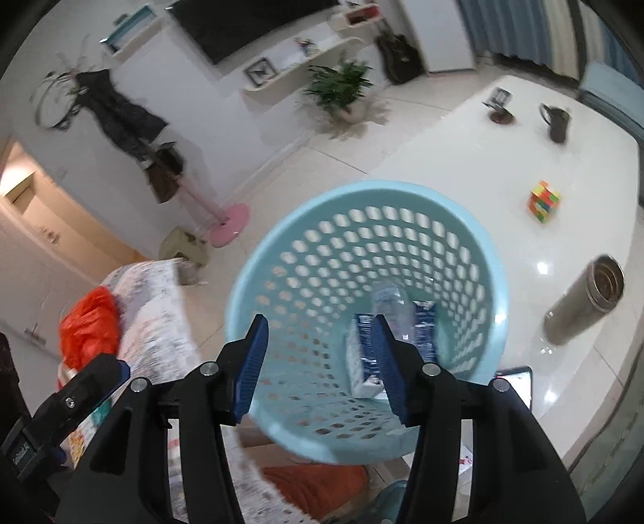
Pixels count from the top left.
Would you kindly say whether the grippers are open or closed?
Both grippers are open.
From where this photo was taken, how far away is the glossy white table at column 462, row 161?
538 mm
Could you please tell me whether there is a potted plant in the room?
Yes, there is.
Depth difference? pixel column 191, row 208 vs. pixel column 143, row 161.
600 mm
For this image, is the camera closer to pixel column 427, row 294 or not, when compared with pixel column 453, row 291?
no
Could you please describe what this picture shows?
A pair of black grippers with blue tips reaches toward a light blue perforated basket holding a few items, beside a glossy white table in a tiled living room.
